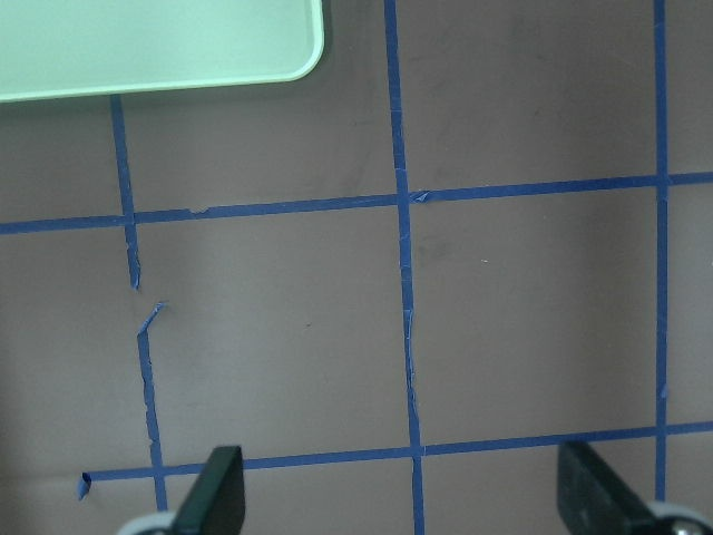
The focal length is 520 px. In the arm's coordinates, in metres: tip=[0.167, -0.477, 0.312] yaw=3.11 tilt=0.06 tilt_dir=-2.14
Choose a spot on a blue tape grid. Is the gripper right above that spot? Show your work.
Blue tape grid: pixel (662, 181)
Spot straight below the gripper: (364, 315)
Error right in the picture ≈ 0.271 m
Error up in the picture ≈ 0.117 m
Picture right, in the arm's axes = (cos(yaw), sin(yaw)) = (cos(3.11), sin(3.11)) = (-1.000, 0.032)
Picture up, in the arm's axes = (-sin(yaw), cos(yaw)) = (-0.032, -1.000)
Move = error right × picture right + error up × picture up = 0.271 × (-1.000, 0.032) + 0.117 × (-0.032, -1.000) = (-0.275, -0.108) m
Target = tip + move = (0.167, -0.477) + (-0.275, -0.108) = (-0.108, -0.585) m
Distance to move = √((-0.275)² + (-0.108)²) = 0.295 m
Lined up (within 0.02 m)? 0.295 ≥ 0.02, so no
